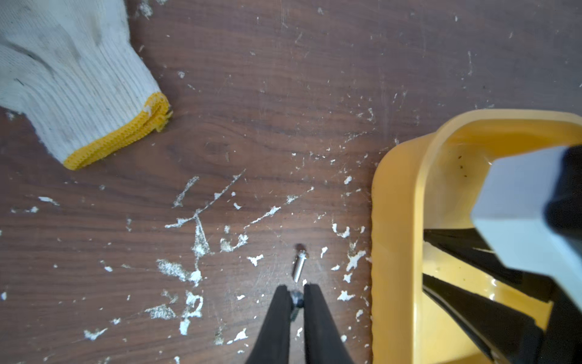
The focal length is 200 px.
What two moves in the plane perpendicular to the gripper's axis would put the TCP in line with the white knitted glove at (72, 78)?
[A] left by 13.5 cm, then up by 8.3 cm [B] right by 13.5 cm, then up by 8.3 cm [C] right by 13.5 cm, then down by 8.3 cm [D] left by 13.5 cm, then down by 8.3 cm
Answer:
A
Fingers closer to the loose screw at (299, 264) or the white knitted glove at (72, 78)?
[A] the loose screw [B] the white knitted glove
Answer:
A
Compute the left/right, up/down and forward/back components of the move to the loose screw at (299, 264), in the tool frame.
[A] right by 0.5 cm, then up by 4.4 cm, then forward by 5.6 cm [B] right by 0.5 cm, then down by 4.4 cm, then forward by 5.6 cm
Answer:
B
